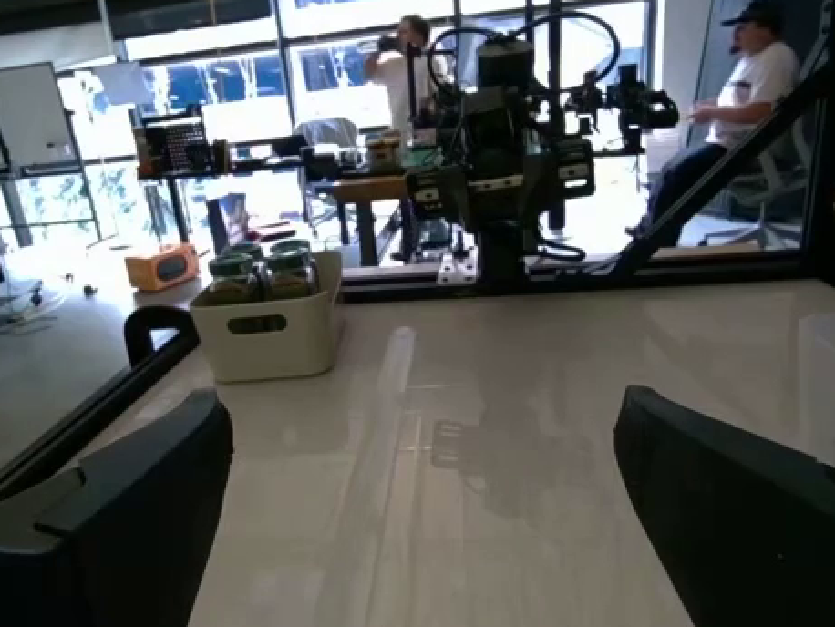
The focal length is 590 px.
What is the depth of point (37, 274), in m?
4.07
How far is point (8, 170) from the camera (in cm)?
339.3
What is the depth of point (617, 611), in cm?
30.7
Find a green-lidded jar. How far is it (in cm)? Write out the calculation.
Location: (292, 277)
Edge pixels: (267, 276), (314, 271)
Span in the image = √((314 - 267)² + (276 - 271)²) = 47 px
Actual span ≈ 5.4 cm
Depth = focal length · actual span / span in the image = 590 · 5.4 / 47 = 67.8 cm
